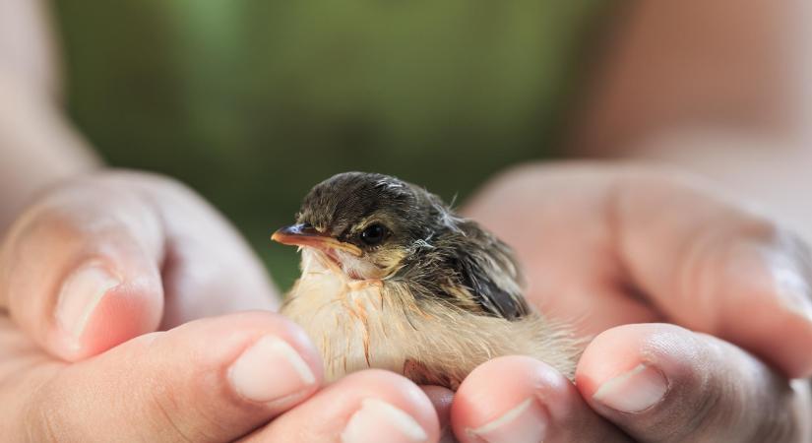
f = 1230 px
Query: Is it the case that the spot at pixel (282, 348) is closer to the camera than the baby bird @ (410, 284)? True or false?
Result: True
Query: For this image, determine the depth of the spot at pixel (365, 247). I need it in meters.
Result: 0.198 m
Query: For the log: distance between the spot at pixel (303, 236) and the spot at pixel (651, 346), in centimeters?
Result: 5.7 cm
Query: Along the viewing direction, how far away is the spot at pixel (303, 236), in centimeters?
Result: 19.6 cm
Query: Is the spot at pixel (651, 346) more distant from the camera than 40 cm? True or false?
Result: False
